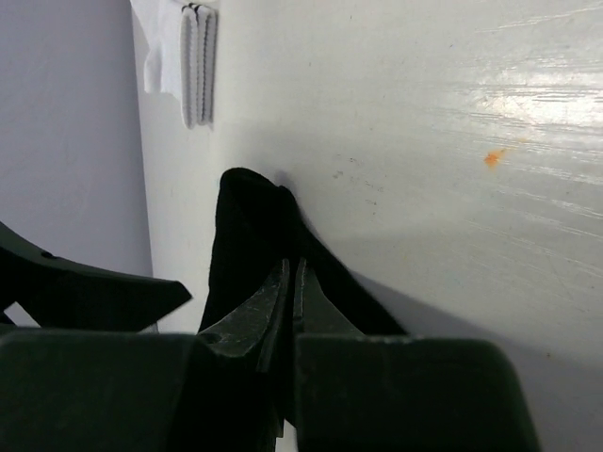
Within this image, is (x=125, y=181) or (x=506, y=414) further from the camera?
(x=125, y=181)

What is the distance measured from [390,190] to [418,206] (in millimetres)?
12

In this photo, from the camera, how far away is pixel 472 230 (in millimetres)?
89

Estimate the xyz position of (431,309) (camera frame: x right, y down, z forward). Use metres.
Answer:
(0.034, 0.024, 0.104)

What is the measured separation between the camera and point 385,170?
114mm

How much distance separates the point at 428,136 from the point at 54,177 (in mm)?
644

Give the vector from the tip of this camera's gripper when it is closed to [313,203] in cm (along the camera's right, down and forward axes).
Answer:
(0.7, -2.7, 0.4)

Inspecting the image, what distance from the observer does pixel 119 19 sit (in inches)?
21.93

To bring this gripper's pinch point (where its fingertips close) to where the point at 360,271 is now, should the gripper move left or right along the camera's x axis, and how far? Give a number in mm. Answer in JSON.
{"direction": "right", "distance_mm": 23}

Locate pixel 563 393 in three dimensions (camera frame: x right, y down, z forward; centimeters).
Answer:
(5.2, 3.5, 7.5)

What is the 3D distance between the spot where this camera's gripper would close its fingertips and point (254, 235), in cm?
2.8

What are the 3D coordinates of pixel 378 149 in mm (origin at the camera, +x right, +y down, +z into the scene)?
(21, -23, 115)

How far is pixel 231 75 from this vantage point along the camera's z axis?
217 millimetres

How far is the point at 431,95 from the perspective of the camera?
0.314ft

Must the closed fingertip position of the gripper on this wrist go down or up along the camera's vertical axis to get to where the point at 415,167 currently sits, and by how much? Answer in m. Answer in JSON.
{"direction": "up", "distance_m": 0.034}

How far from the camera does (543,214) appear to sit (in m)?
0.07

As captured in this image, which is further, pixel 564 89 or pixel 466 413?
pixel 564 89

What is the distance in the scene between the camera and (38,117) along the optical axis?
54.2 cm

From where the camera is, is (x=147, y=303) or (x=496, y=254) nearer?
(x=496, y=254)

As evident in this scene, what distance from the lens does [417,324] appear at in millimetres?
109

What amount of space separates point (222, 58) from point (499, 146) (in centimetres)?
19.1

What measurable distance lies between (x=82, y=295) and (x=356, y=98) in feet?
0.59

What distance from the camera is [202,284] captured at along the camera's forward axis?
344 millimetres

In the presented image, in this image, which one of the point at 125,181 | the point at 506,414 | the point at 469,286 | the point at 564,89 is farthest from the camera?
the point at 125,181

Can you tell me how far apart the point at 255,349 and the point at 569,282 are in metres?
0.06

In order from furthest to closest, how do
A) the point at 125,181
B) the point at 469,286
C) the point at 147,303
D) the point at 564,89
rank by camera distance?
the point at 125,181, the point at 147,303, the point at 469,286, the point at 564,89

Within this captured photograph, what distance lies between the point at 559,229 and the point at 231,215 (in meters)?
0.13
